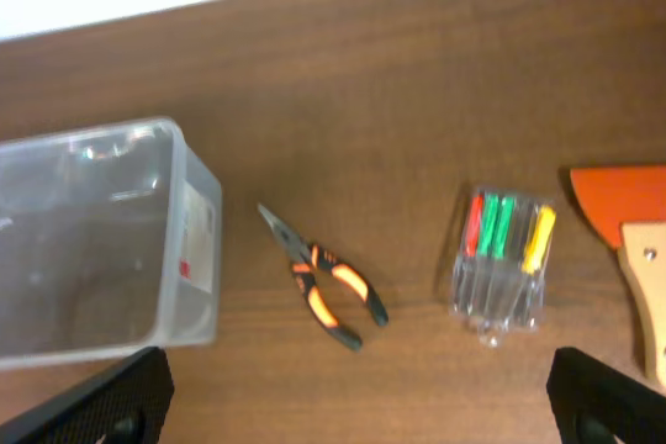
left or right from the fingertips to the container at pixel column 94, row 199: left
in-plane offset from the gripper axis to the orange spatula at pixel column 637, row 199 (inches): right: 9.2 / down: 2.0
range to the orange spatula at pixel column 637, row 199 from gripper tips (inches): 13.3
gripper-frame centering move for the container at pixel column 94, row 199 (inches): left: 11.3 / down: 3.5
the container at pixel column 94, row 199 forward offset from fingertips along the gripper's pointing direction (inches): 13.0
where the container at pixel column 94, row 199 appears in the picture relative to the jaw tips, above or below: above
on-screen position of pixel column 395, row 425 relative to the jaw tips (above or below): below
